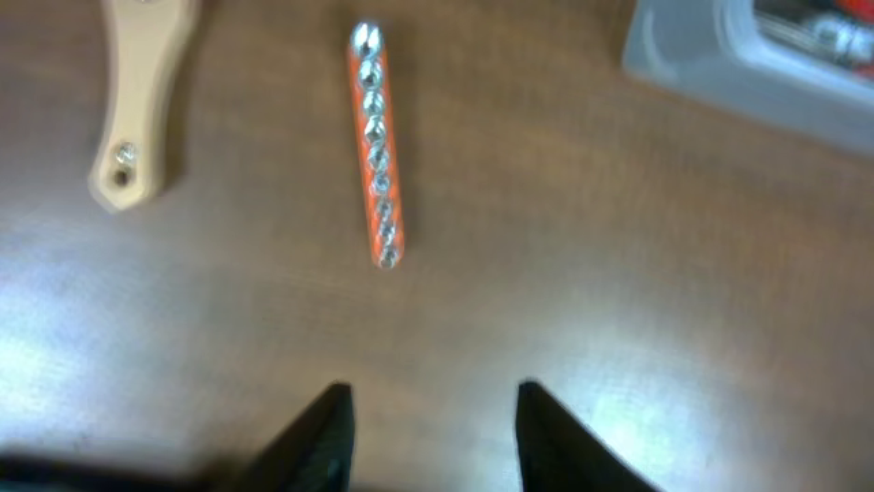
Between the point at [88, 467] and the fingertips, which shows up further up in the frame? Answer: the fingertips
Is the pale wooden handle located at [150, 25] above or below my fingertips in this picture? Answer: above
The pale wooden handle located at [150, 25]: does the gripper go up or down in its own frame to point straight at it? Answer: up
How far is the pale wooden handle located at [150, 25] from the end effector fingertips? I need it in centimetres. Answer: about 22.1 centimetres
